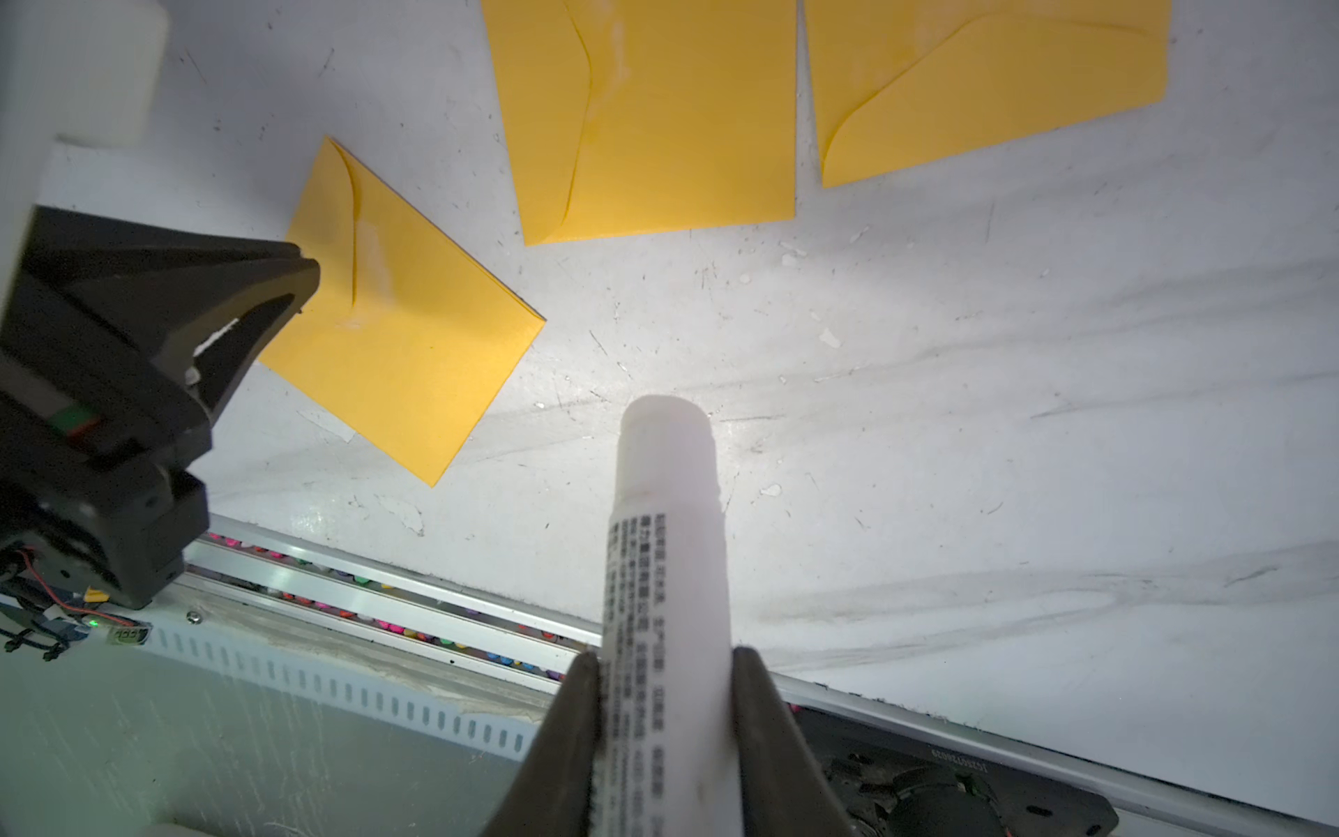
gripper opening for the white cap (cm) = 2.1
camera proximity the yellow paper envelope at (648, 94) vs the white cap = white cap
range the glue stick at (667, 759) to the yellow paper envelope at (648, 94) (cm) = 18.7
